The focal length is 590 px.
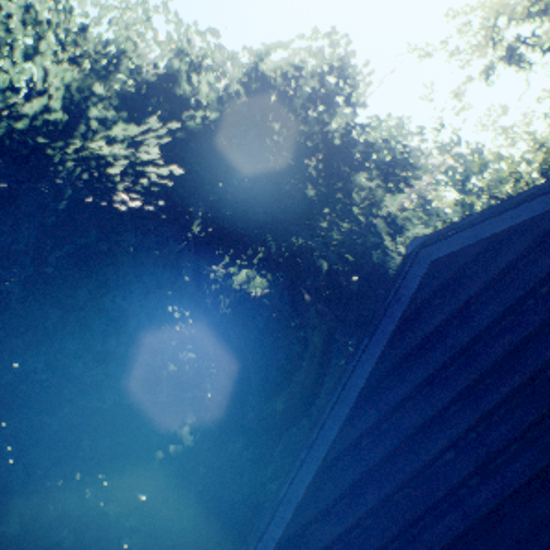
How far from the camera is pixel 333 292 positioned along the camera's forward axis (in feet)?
87.5

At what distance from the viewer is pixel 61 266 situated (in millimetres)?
16203

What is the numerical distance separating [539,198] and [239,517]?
16.5m

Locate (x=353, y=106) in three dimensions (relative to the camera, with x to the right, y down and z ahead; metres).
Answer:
(2.61, -5.84, 20.17)

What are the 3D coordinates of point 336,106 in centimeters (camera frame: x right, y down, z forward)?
(201, -575, 1981)

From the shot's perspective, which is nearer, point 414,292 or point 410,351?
point 414,292

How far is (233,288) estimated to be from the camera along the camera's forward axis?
25.3 meters

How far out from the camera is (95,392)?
1827 cm

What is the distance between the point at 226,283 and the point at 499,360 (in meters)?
20.8

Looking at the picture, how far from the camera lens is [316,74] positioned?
60.4 feet

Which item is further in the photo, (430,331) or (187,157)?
(187,157)

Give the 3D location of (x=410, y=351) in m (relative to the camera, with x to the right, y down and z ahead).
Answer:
(1.26, 0.71, 5.82)

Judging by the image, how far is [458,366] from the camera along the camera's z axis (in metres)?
5.63

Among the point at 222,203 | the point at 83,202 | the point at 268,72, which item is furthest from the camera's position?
the point at 268,72

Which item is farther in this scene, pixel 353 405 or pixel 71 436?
pixel 71 436

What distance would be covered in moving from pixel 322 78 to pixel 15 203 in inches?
430

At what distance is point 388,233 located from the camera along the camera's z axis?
19.9 meters

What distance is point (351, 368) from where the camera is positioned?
5377 millimetres

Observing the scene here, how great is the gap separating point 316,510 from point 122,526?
15.6 m

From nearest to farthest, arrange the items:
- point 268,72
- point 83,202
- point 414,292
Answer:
point 414,292, point 83,202, point 268,72

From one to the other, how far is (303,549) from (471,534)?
1.52 metres

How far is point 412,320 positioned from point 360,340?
0.75 metres

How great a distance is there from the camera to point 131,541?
18.7 meters
